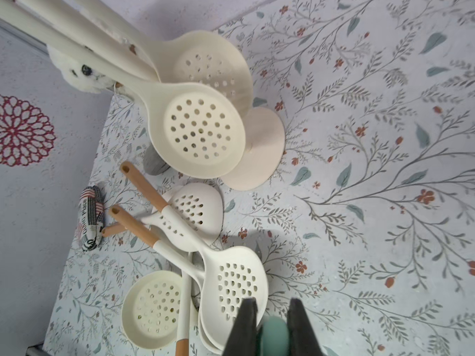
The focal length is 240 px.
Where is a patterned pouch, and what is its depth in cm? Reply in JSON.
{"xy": [90, 219], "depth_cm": 54.9}
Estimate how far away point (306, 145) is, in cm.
35.0
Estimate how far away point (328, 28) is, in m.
0.385
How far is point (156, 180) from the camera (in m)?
0.517
